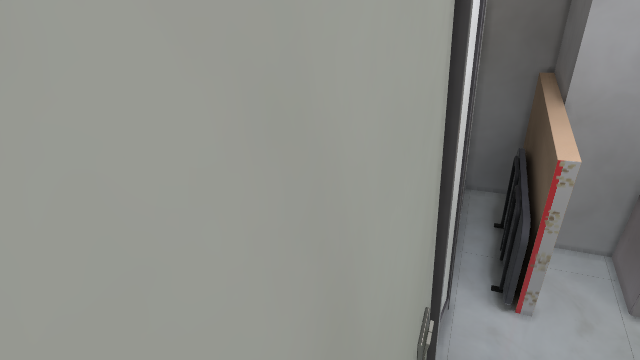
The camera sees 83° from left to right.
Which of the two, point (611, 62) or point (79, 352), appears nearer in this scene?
point (79, 352)

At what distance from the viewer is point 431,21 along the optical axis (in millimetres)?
335

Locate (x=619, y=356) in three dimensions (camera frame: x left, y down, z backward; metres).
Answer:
(-1.471, 0.867, -1.766)

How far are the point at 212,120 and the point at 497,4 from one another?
268.6 centimetres

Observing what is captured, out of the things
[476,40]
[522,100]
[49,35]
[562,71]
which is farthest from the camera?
[522,100]

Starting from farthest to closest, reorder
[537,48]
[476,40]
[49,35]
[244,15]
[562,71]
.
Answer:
[537,48]
[562,71]
[476,40]
[244,15]
[49,35]

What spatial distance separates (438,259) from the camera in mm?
765

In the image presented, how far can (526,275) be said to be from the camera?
6.101 ft

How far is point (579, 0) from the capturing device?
1901 millimetres

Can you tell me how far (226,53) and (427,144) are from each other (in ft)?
1.221

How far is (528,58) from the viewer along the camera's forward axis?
234.7 cm

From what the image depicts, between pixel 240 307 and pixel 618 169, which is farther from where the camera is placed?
pixel 618 169

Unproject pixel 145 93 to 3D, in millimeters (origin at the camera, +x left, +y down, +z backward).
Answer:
(30, -15, -62)

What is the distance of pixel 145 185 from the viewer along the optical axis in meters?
0.064

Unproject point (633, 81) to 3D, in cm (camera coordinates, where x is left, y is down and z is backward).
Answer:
(-152.1, -47.8, -174.4)

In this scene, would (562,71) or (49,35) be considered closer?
(49,35)

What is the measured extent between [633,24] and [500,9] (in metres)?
0.784

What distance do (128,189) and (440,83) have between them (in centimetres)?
46.4

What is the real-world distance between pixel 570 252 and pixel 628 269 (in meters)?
0.341

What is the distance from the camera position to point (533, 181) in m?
1.999

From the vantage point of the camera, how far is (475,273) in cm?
228.9

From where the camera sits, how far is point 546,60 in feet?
7.590

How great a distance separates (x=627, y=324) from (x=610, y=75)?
129.7 cm
